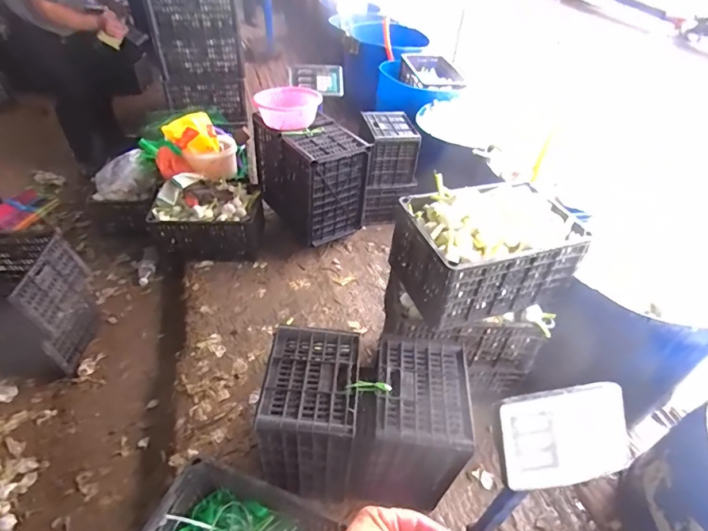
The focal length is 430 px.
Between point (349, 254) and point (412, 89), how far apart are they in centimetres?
126.0

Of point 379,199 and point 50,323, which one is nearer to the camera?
point 50,323

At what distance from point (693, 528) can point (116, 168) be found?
2430 millimetres

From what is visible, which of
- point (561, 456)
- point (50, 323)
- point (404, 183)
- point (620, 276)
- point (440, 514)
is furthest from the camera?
point (404, 183)

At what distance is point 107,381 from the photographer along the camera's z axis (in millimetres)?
1544

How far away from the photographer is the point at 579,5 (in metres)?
2.028

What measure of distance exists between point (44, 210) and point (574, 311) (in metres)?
2.187

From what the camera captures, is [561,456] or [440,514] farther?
[440,514]

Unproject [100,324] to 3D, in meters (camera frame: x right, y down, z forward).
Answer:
(-1.021, 0.239, 1.720)

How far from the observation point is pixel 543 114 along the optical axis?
2.490 metres

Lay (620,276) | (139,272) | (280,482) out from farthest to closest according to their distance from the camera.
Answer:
(139,272)
(620,276)
(280,482)

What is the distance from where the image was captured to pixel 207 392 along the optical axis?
1439 mm

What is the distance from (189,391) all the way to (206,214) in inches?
27.81

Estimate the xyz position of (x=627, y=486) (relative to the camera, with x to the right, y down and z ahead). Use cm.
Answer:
(85.0, 68.7, 132.9)

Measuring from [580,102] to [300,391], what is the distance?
7.319ft

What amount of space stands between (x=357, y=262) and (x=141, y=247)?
1.068m

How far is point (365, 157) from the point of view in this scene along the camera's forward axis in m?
1.778

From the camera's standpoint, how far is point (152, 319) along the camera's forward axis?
1.774 m

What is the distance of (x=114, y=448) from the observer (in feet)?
4.537

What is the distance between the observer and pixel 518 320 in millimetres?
1209

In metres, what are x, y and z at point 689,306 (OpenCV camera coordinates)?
(1.178, 0.142, 1.501)

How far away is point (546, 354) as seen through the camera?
128.0cm

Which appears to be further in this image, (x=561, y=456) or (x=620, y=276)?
(x=620, y=276)
